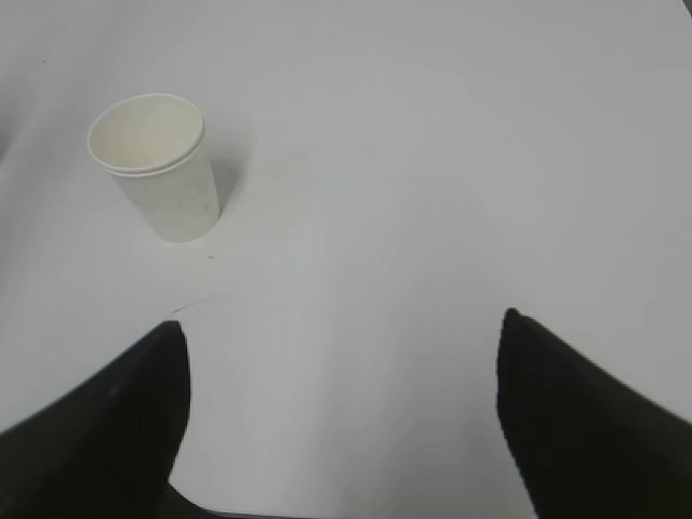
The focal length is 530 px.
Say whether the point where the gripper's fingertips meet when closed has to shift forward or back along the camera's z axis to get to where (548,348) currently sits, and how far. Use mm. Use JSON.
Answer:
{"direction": "back", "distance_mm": 19}

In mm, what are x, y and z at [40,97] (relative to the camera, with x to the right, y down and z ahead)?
(-289, -134, 503)

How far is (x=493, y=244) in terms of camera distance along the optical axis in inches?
15.09

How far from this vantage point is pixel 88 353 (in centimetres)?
34.6

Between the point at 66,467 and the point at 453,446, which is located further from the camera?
the point at 453,446

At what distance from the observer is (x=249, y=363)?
0.337m

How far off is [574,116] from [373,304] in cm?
25.2

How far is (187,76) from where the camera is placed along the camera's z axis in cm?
51.4

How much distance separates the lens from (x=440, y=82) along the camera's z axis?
0.493 metres

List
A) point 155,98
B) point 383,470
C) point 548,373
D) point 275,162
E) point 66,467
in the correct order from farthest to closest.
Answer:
point 275,162, point 155,98, point 383,470, point 548,373, point 66,467

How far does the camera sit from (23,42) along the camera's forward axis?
55.7cm

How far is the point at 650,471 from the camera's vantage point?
6.7cm

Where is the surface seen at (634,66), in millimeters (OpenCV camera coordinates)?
(264, -160, 494)

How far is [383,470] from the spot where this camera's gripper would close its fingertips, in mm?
205

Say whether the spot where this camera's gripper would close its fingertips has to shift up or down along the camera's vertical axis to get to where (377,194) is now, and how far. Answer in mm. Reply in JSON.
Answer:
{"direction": "up", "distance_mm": 62}

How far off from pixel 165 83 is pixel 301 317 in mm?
290

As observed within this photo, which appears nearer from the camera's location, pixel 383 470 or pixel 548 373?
pixel 548 373

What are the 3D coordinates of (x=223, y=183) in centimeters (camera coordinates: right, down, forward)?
(-10.2, -4.6, 43.1)

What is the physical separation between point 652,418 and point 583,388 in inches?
0.43

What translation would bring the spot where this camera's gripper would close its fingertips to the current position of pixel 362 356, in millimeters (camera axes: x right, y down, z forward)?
(10, 48, 216)

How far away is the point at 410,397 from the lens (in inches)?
12.61

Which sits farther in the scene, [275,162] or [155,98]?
[275,162]

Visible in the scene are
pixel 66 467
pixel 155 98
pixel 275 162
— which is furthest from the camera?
pixel 275 162

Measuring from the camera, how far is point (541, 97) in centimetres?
47.4

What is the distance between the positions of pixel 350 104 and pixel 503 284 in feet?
0.721

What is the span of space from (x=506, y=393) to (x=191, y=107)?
29.8cm

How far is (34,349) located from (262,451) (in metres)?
0.169
